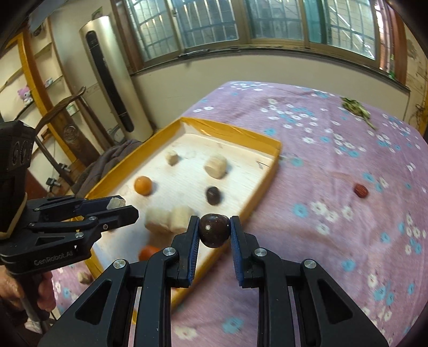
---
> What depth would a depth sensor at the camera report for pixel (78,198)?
Approx. 0.136 meters
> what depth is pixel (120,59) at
Approx. 1.206 meters
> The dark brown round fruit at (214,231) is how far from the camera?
Approx. 0.104 meters
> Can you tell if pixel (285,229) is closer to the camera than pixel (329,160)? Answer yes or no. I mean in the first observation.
Yes
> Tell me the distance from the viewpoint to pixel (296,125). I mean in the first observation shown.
Approx. 0.326 meters
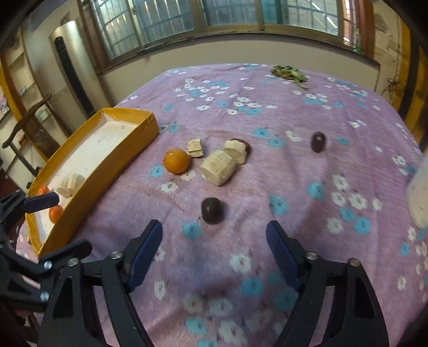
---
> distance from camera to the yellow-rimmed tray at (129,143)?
Approx. 0.223 meters
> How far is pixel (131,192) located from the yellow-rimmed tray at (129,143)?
Approx. 0.078 meters
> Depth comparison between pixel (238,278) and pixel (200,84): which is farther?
Pixel (200,84)
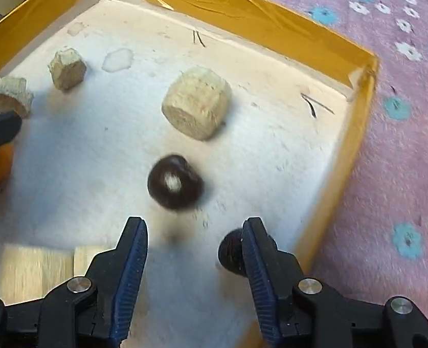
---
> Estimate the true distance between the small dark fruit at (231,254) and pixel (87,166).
Approx. 0.091 meters
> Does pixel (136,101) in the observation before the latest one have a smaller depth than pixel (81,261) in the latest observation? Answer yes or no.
No
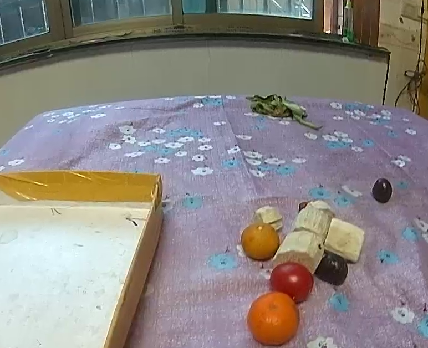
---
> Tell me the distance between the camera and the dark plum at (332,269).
Approx. 0.252 meters
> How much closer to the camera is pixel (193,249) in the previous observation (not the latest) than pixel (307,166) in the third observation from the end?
0.028 meters
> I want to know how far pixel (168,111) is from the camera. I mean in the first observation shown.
Approx. 1.741 meters
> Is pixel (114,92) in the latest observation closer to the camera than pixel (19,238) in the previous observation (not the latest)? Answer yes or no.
No
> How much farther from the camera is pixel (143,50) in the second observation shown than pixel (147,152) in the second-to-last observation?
0.853 meters
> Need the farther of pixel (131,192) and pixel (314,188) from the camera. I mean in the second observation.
Pixel (131,192)
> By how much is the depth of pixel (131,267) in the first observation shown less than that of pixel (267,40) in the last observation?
1.221 meters
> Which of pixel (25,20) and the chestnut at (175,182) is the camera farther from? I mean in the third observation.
Pixel (25,20)
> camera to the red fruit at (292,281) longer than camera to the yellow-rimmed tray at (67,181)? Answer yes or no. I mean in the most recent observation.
No
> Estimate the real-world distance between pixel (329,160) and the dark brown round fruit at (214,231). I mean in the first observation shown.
Approx. 0.257 meters
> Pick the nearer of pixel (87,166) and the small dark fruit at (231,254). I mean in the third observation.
The small dark fruit at (231,254)
